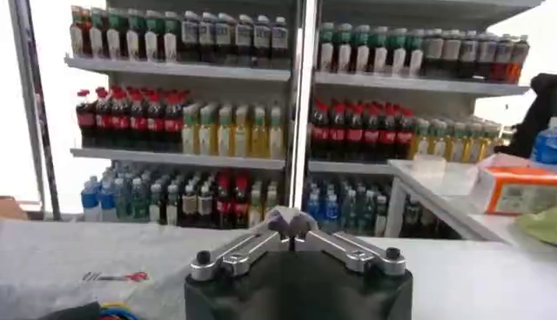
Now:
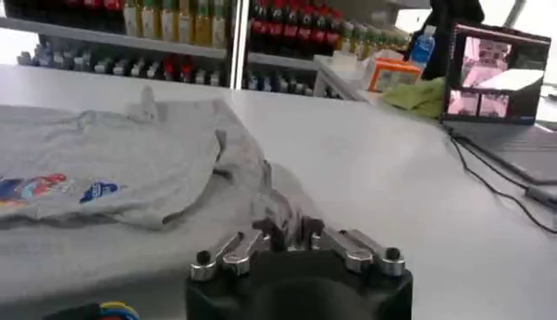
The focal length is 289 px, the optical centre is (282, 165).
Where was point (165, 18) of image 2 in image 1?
[222, 134]
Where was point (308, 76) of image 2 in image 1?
[377, 178]
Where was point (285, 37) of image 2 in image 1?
[350, 142]
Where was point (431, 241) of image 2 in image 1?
out of view
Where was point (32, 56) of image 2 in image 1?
[99, 179]
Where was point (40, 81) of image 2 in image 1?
[35, 250]
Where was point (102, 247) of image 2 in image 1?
out of view
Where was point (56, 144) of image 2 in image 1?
out of view
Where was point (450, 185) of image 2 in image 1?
out of view
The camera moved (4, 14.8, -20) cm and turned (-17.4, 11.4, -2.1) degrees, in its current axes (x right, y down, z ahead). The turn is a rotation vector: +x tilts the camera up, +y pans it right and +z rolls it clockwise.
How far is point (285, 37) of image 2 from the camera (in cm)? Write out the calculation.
Match in image 1: (350, 142)
Lens distortion: small
Without the rotation = (350, 142) rotated by (17.4, -11.4, 2.1) degrees = (296, 52)
Shift in y = 52 - 37 = 15 px
Pixels from centre = 52 - 165 = -113 px
Depth = (focal length · move down - pixels from centre · move ahead) / shift = (289 · 14.8 - (-113) · (-20)) / 15 = (4277.2 - 2260) / 15 = 2017.2 / 15 = 134.5 cm
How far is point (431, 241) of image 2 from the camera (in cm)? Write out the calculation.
Match in image 1: out of view, so can't triangulate
Estimated depth ≈ 34.3 cm
